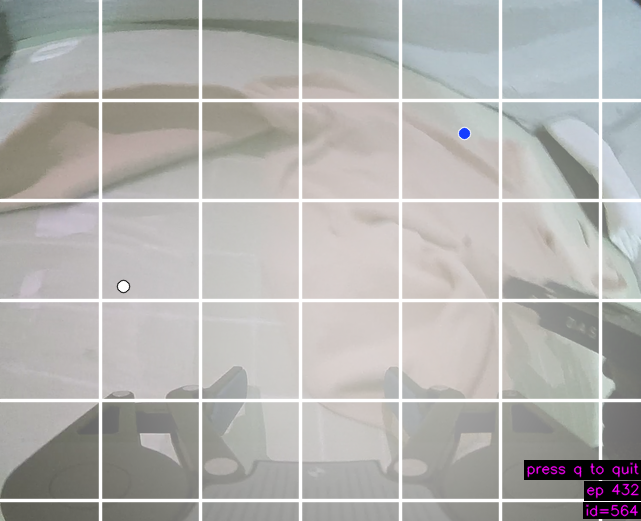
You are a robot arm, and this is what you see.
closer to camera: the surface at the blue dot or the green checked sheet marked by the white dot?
green checked sheet marked by the white dot
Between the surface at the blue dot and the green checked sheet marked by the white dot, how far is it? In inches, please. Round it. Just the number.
18
